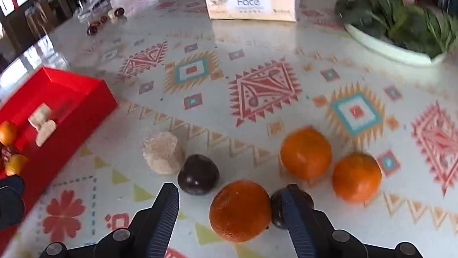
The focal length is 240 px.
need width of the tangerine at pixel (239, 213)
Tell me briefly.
3.3 cm wide.

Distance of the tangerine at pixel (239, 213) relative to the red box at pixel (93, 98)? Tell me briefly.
Roughly 18.9 cm in a straight line.

